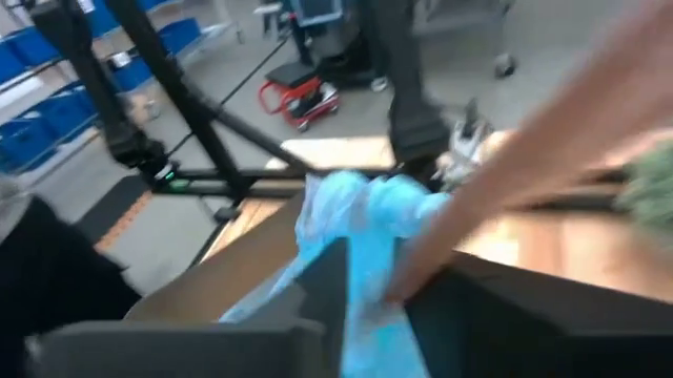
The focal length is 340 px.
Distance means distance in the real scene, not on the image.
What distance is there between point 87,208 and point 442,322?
293.0 centimetres

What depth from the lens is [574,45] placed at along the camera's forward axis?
211.5 centimetres

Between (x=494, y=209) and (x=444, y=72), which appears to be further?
(x=444, y=72)

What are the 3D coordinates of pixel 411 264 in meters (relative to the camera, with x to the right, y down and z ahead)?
(0.019, 0.018, 0.086)

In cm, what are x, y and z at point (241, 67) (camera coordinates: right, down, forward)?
(-104.5, -133.4, 367.0)

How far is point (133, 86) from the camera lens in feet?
10.734

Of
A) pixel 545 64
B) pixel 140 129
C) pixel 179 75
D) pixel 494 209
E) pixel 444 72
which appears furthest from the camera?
pixel 444 72

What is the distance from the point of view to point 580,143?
63 millimetres

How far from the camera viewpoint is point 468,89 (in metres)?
2.101

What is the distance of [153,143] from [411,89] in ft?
2.013

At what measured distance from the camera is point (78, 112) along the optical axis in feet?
9.701

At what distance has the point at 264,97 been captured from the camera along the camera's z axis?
2.607 metres

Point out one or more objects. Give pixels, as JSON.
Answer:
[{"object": "bag", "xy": [352, 214]}]

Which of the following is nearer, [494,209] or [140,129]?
[494,209]

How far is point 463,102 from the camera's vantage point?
2.030 meters

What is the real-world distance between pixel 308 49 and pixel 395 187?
262.5 cm

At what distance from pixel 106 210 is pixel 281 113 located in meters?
1.389

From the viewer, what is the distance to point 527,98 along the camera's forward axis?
188.2 cm
